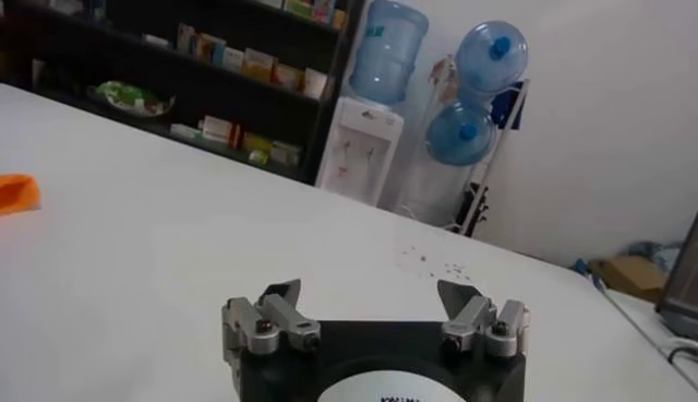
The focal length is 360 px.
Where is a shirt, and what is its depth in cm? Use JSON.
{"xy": [19, 192], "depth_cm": 35.6}
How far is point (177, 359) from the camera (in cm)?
26.0
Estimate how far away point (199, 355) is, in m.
0.268
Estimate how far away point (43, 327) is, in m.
0.253
